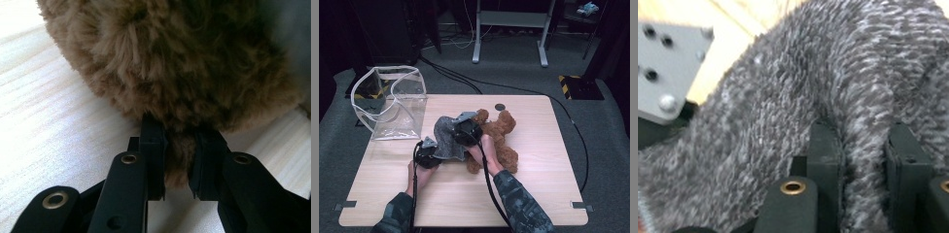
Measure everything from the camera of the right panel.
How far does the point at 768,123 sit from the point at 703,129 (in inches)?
0.94

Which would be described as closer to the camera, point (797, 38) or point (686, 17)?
point (797, 38)

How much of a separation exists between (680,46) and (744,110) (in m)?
0.03

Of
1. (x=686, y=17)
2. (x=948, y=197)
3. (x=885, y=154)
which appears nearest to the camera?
(x=948, y=197)

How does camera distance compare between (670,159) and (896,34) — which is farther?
(670,159)

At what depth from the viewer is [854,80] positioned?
0.294 ft

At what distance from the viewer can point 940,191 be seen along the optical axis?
0.06 m

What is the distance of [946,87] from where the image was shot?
0.295 ft

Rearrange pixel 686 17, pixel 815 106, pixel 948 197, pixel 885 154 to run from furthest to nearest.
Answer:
1. pixel 686 17
2. pixel 815 106
3. pixel 885 154
4. pixel 948 197

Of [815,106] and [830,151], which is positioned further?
[815,106]

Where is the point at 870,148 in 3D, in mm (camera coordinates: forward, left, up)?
(82, -21, -9)

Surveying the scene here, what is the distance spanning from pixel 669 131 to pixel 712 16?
9.82 inches

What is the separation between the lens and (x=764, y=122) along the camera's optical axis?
112 millimetres

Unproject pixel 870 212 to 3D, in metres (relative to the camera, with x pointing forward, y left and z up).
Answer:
(0.078, -0.020, -0.025)

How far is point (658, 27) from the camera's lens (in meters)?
0.11

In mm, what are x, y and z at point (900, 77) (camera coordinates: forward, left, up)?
(93, -34, 12)

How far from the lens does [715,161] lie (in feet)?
0.38

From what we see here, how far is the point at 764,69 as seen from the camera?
12.0cm

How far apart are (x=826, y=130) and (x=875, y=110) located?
16 millimetres

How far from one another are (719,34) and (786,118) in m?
0.24

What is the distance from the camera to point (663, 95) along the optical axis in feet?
0.36

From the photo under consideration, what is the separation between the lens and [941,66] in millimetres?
92

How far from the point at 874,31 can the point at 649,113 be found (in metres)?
0.08
